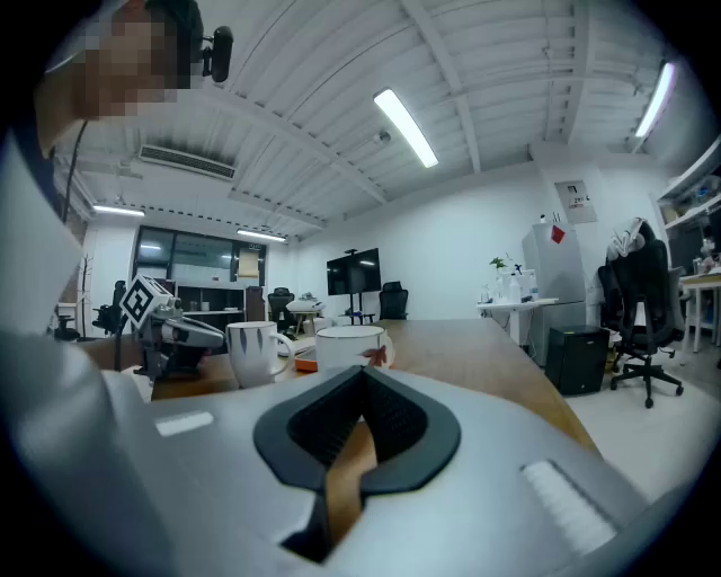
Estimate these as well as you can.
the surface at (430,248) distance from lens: 102 in
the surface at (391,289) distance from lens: 109 in
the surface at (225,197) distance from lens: 86 in
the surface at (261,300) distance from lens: 74 in
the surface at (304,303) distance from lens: 109 in
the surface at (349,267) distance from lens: 120 in
